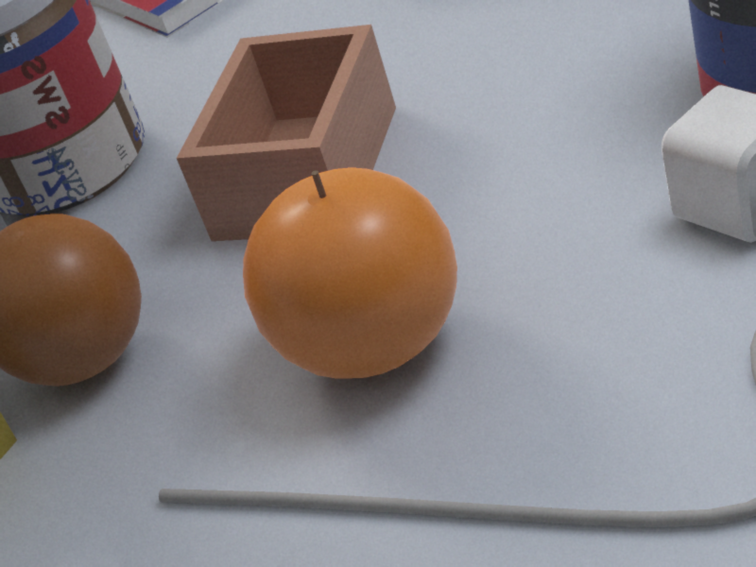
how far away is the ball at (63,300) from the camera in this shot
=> 0.535m.
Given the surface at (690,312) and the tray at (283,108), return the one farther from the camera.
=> The tray at (283,108).
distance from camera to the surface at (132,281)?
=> 0.559m.
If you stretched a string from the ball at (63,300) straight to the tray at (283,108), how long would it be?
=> 0.183m.
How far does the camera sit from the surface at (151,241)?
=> 0.640m.
